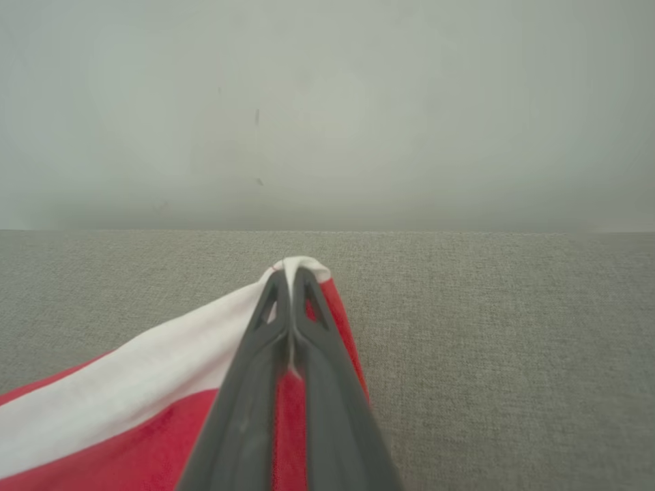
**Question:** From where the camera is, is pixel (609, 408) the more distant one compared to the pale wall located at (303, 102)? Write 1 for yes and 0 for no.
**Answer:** 0

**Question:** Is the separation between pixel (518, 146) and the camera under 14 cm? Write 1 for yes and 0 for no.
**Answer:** 0

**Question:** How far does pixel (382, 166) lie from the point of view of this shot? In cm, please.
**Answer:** 37.5 cm

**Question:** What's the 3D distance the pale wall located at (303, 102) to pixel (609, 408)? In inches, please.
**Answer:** 12.2 in

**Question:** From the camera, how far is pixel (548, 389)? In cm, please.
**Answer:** 14.5 cm

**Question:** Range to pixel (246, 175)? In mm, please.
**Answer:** 408 mm

